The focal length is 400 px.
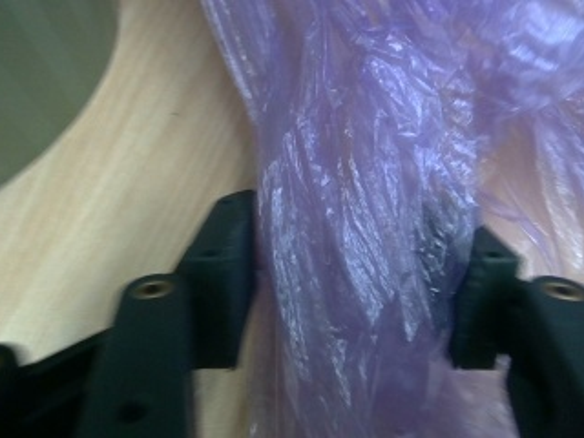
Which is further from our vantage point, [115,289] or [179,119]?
[179,119]

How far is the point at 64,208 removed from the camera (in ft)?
0.376

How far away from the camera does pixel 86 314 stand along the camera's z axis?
103 mm

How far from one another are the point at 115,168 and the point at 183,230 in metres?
0.030

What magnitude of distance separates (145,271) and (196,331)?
0.119 ft

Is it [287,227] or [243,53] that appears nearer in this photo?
[287,227]

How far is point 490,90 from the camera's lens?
0.412 ft

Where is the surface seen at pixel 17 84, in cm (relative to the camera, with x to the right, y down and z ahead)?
(-7.3, -3.6, 10.7)

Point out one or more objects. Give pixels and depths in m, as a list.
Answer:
- bunched bag (364, 229): 0.087 m

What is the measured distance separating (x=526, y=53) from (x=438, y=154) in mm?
75

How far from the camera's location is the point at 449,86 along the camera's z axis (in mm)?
120

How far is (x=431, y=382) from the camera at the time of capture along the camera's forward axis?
0.082m

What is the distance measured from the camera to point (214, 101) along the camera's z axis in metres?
0.132

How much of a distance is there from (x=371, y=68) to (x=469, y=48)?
53 millimetres

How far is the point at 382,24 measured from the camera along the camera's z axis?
0.125 meters

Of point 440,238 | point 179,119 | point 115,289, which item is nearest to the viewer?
point 440,238

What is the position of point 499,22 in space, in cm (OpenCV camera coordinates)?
(7.6, -7.2, 14.1)

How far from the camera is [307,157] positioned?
0.313ft
